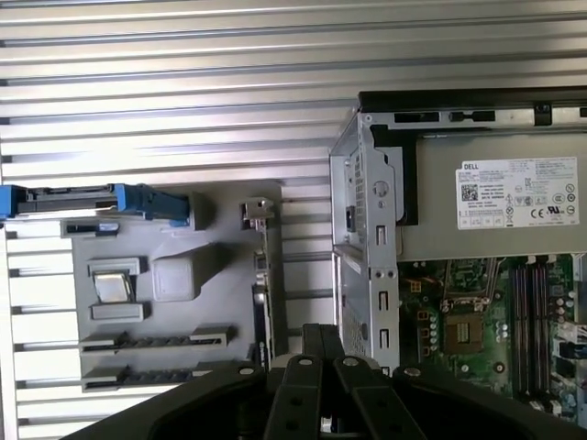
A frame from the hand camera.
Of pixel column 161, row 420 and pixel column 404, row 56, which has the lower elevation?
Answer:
Pixel column 404, row 56 is lower.
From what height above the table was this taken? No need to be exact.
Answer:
It's 15 inches up.
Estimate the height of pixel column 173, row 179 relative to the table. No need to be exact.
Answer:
It's 0 inches up.
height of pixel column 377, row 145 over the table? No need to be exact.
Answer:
Its height is 7 inches.
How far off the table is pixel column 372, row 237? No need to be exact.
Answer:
It's 7 inches up.
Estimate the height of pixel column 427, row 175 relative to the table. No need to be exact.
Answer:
It's 6 inches up.
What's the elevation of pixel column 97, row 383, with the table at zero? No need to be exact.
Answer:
Its height is 1 inch.
